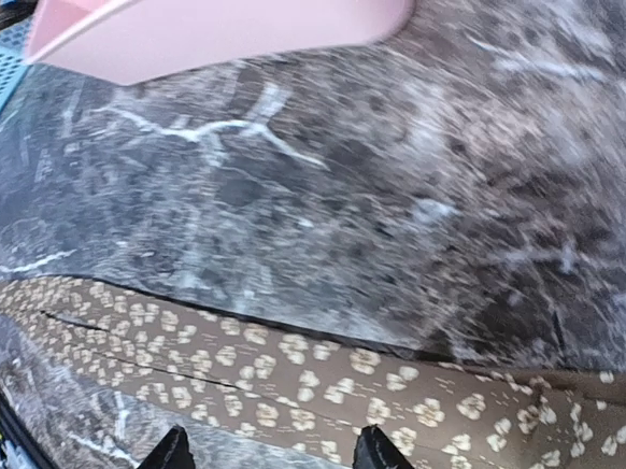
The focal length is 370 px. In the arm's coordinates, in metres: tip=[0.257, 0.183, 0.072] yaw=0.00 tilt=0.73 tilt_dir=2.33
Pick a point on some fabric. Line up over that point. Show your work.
Fabric: at (523, 436)
Spot straight below the gripper: (350, 390)
Gap right in the picture: about 0.073 m
Gap up in the picture: about -0.014 m
Picture right, in the arm's axes = (cos(yaw), sin(yaw)) = (cos(0.00), sin(0.00)) = (1.000, 0.000)
Picture up, in the arm's axes = (-sin(yaw), cos(yaw)) = (0.000, 1.000)
Move = gap right * picture right + gap up * picture up = 0.073 * (1.000, 0.000) + (-0.014) * (0.000, 1.000) = (0.073, -0.014) m
Goal = tip + move = (0.257, 0.183) + (0.073, -0.014) = (0.330, 0.169) m
Length of the move = sqrt(0.073^2 + (-0.014)^2) = 0.074 m
Lined up already (within 0.02 m)? 0.074 >= 0.02, so no
